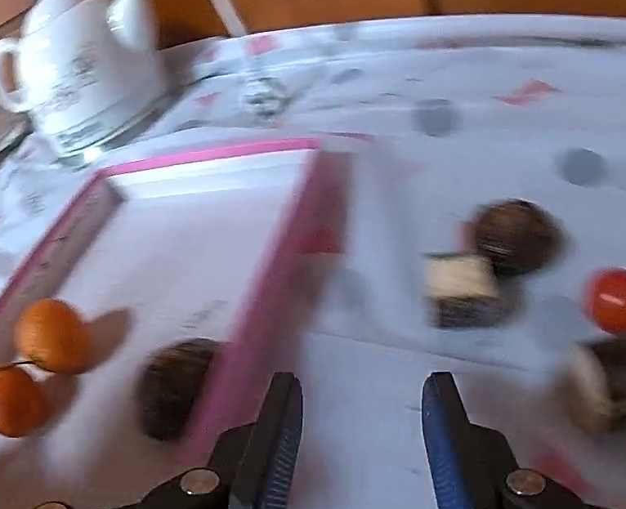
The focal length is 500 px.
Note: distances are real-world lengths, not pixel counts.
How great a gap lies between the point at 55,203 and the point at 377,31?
1.061ft

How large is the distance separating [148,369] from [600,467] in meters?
0.180

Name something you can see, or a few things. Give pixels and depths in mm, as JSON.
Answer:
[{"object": "small red fruit", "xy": [620, 299], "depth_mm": 175}, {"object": "dark round fruit", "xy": [516, 236], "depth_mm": 215}, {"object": "dark avocado", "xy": [175, 388], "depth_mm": 187}, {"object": "white electric kettle", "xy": [78, 74], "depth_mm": 413}, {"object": "pink-rimmed tray", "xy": [274, 244], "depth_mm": 229}]

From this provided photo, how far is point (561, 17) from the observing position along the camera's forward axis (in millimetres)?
354

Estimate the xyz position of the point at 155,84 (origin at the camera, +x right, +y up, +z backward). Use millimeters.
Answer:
(-164, 172, -478)

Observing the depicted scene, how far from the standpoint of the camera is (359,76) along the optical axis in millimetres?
409

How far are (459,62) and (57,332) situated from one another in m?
0.344

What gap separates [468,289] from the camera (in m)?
0.191

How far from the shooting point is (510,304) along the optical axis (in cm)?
21.0

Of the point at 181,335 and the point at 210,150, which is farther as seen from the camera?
the point at 210,150

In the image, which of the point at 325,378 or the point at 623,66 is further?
the point at 623,66

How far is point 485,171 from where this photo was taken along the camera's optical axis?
0.916 feet

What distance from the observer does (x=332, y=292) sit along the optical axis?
240 mm

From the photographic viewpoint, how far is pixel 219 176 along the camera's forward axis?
32.7 centimetres

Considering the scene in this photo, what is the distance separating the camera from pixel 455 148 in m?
0.300

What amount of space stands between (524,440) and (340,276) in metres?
0.120

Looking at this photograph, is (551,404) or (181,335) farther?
(181,335)

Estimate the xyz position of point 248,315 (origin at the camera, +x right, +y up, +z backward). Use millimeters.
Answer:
(-27, -25, -205)
